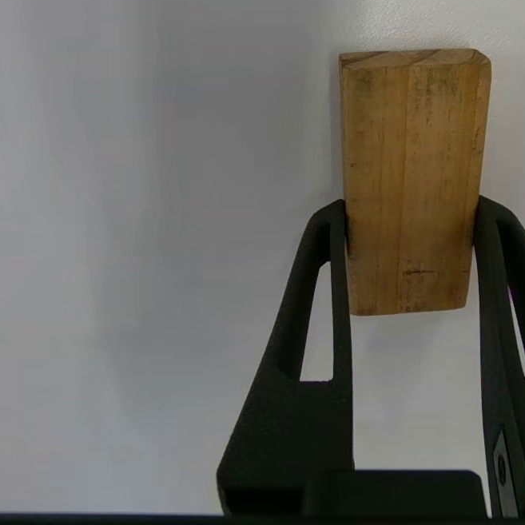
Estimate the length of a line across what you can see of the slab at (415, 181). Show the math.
Physical span ≈ 3.8 cm
Edge pixels: (343, 184), (480, 180)
Span in pixels = √((480 - 343)² + (184 - 180)²) = 137 px
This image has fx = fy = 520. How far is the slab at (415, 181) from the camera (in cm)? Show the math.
Distance = focal length × physical span / span in pixels = 520 × 3.8 / 137 = 14.4 cm
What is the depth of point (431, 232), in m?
0.149
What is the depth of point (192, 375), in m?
0.191
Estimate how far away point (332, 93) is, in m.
0.141
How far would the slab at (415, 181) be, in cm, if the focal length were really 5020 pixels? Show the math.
Distance = focal length × physical span / span in pixels = 5020 × 3.8 / 137 = 139.2 cm
